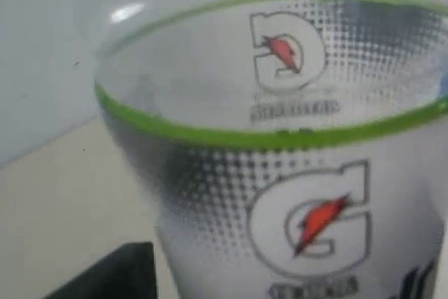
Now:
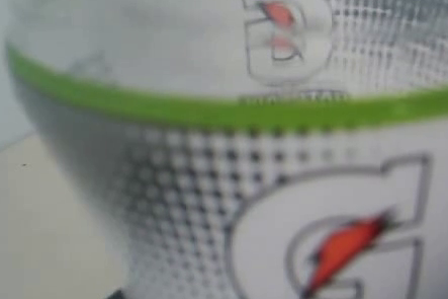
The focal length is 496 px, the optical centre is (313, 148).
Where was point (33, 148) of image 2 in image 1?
[84, 135]
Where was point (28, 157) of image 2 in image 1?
[80, 144]
